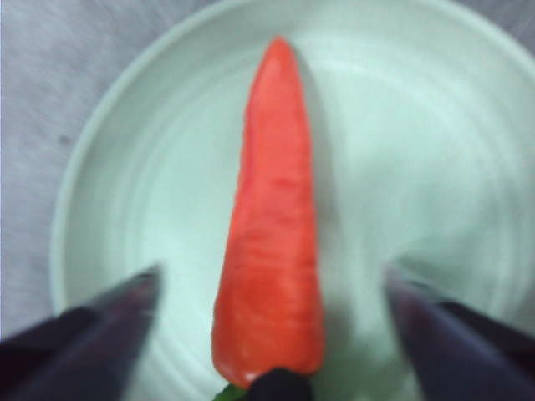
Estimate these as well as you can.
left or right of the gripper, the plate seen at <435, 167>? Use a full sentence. To grasp the plate seen at <435, 167>, the jaws have to slide right.
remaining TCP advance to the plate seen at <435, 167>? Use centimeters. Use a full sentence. Ignoring sideways offset, the plate seen at <435, 167> is ahead of the fingertips along the gripper's axis by 3.1 centimeters.
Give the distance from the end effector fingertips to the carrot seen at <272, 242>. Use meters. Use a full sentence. From the fingertips, the distance to the carrot seen at <272, 242> comes to 0.015 meters.
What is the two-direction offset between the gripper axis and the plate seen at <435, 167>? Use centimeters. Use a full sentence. To line the gripper up with the plate seen at <435, 167> in its own frame, it should move 6.5 centimeters to the right and 2.9 centimeters up.
